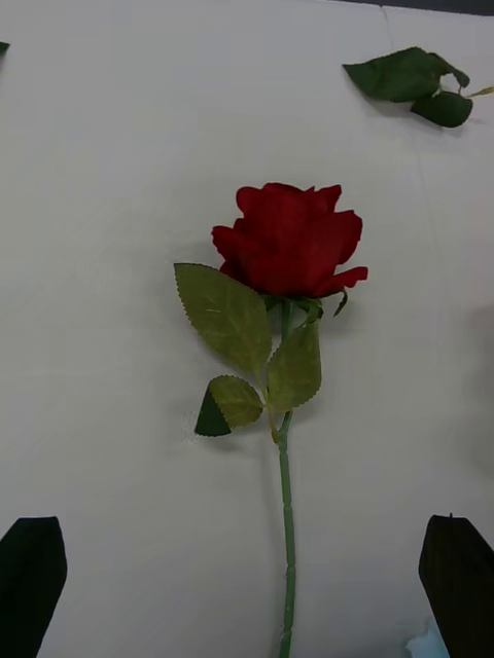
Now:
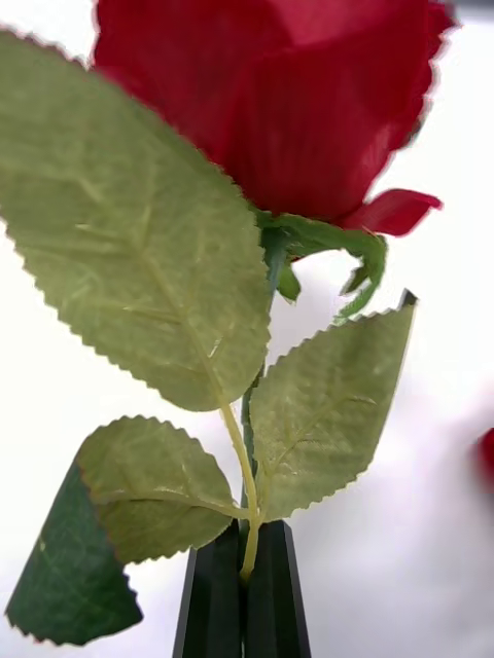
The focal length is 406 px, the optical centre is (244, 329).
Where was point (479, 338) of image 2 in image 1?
out of view
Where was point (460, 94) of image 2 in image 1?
out of view
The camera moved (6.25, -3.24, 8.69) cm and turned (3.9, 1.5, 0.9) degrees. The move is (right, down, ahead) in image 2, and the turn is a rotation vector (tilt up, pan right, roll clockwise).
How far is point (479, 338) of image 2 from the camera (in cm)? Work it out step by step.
In image 1: out of view, so can't triangulate
Depth by eye ≈ 23.0 cm
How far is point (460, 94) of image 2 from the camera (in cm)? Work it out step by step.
In image 1: out of view, so can't triangulate
Depth by eye ≈ 28.7 cm
